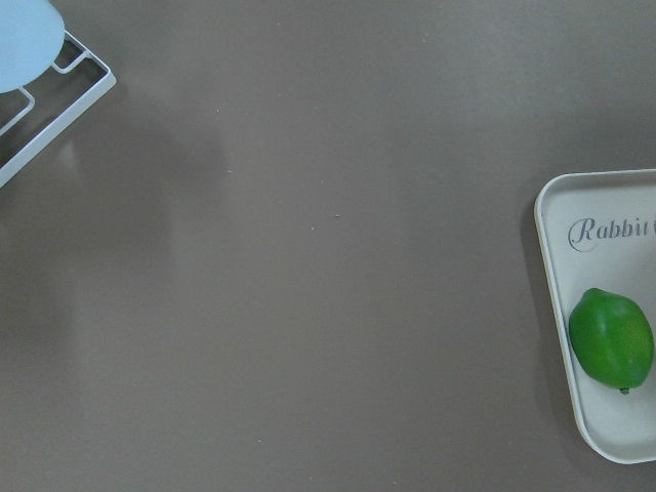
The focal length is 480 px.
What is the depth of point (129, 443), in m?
0.323
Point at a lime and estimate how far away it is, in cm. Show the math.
Location: (611, 340)
Endpoints: (592, 378), (631, 300)
Size in the image = √((631 − 592)² + (378 − 300)²) = 87 px
Actual size ≈ 6.1 cm
Distance from the camera = focal length × actual size / size in the image = 480 × 6.1 / 87 = 33.7 cm
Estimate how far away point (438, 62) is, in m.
0.410
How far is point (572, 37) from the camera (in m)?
0.429
